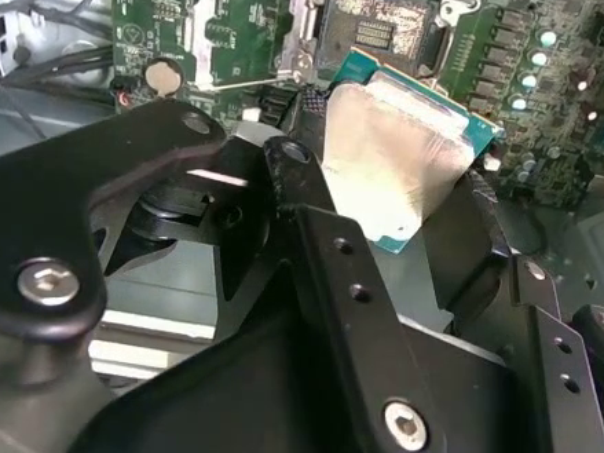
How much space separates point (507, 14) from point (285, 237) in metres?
0.240

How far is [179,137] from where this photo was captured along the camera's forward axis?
0.098m

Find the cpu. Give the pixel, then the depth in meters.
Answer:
(394, 165), 0.145 meters

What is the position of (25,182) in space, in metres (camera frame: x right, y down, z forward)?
(-0.036, -0.006, 0.074)

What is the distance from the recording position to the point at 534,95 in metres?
0.305

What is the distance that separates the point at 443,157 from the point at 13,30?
0.960 feet

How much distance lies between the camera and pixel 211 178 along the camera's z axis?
0.103 m

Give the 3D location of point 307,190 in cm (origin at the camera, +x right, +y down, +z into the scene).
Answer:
(0.1, -0.7, 10.1)

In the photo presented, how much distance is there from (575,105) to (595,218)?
0.068m

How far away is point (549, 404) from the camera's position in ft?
0.250

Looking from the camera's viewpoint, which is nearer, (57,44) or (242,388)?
(242,388)

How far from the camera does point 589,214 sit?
0.327m

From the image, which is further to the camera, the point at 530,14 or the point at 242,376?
the point at 530,14

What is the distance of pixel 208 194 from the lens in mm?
105

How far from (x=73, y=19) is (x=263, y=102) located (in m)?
0.121

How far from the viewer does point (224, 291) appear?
0.107 meters

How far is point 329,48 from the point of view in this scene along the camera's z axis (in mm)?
296
